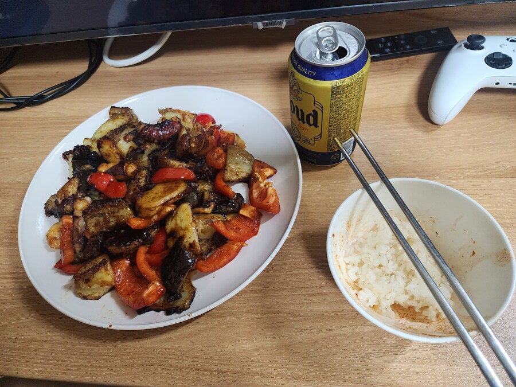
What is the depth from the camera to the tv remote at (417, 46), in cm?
42.7
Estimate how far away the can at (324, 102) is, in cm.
31.1
